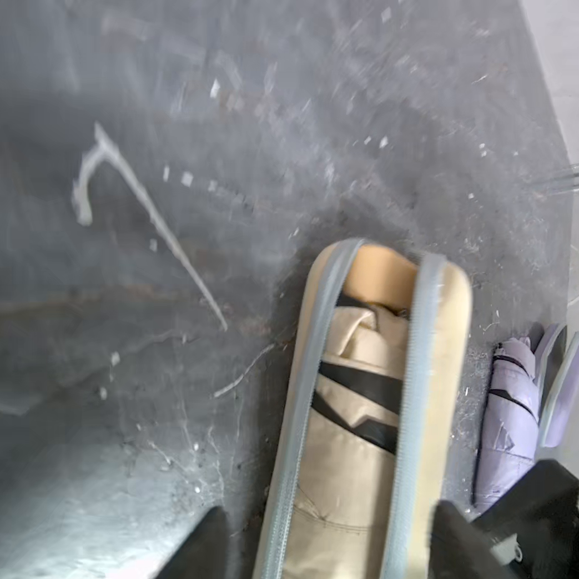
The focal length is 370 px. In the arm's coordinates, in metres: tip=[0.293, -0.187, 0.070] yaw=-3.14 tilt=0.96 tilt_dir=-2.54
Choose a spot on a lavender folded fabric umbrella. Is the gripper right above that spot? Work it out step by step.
Lavender folded fabric umbrella: at (508, 403)
Going straight down, the gripper lands at: (201, 470)
Gap right in the picture ≈ 0.296 m
Gap up in the picture ≈ -0.019 m (measured in the arm's xy plane; from this camera angle, the point appears above the landing spot)
Picture right, in the arm's axes = (cos(yaw), sin(yaw)) = (cos(-3.14), sin(-3.14)) = (-1.000, -0.002)
Picture up, in the arm's axes = (-sin(yaw), cos(yaw)) = (0.002, -1.000)
Move = gap right × picture right + gap up × picture up = 0.296 × (-1.000, -0.002) + (-0.019) × (0.002, -1.000) = (-0.296, 0.018) m
Goal = tip + move = (0.293, -0.187) + (-0.296, 0.018) = (-0.003, -0.169) m
Distance to move = √((-0.296)² + 0.018²) = 0.297 m
Lined up (within 0.02 m)? 0.297 ≥ 0.02, so no
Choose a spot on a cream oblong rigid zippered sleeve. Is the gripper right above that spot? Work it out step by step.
Cream oblong rigid zippered sleeve: at (439, 357)
Going straight down, the gripper lands at: (201, 470)
Gap right in the picture ≈ 0.050 m
Gap up in the picture ≈ 0.039 m
Picture right, in the arm's axes = (cos(yaw), sin(yaw)) = (cos(-3.14), sin(-3.14)) = (-1.000, -0.002)
Picture up, in the arm's axes = (-sin(yaw), cos(yaw)) = (0.002, -1.000)
Move = gap right × picture right + gap up × picture up = 0.050 × (-1.000, -0.002) + 0.039 × (0.002, -1.000) = (-0.050, -0.039) m
Goal = tip + move = (0.293, -0.187) + (-0.050, -0.039) = (0.243, -0.226) m
Distance to move = √((-0.050)² + (-0.039)²) = 0.063 m
Lined up (within 0.02 m)? 0.063 ≥ 0.02, so no
